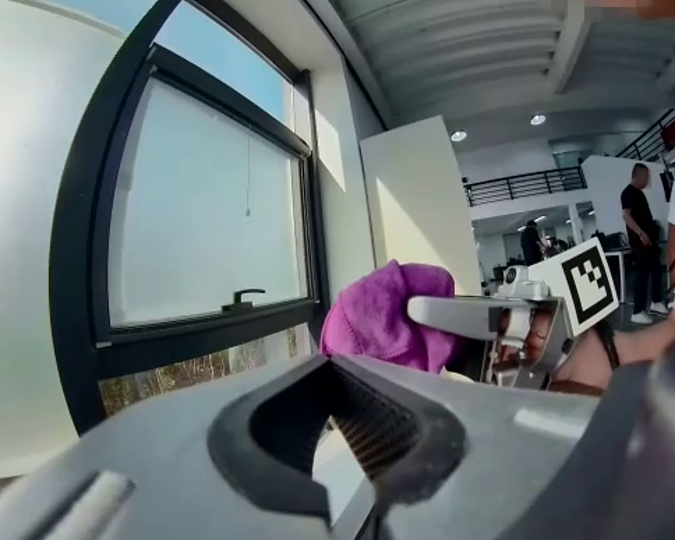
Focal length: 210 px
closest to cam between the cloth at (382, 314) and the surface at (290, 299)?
The cloth at (382, 314).
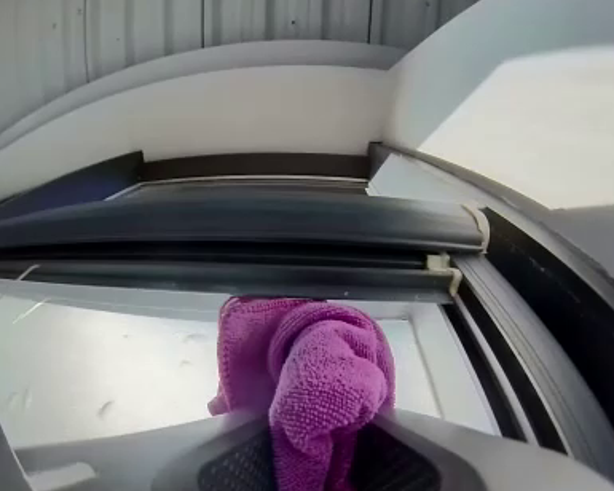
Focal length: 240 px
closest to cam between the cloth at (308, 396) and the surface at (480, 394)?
The cloth at (308, 396).
